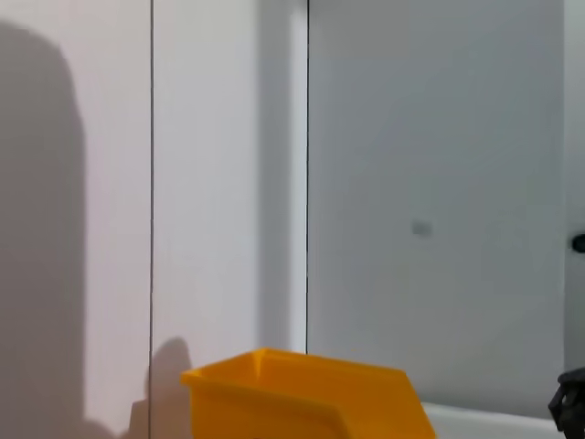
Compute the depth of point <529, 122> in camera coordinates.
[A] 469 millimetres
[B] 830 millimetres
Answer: B
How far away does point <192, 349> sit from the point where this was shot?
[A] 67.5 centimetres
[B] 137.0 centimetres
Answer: A
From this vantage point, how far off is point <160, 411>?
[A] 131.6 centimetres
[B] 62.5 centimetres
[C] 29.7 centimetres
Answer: B
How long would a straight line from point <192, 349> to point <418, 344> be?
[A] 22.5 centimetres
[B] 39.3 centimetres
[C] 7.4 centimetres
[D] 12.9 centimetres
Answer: B
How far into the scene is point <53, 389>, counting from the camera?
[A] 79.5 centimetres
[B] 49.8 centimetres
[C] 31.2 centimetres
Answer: B
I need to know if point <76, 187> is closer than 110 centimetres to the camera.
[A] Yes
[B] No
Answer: A
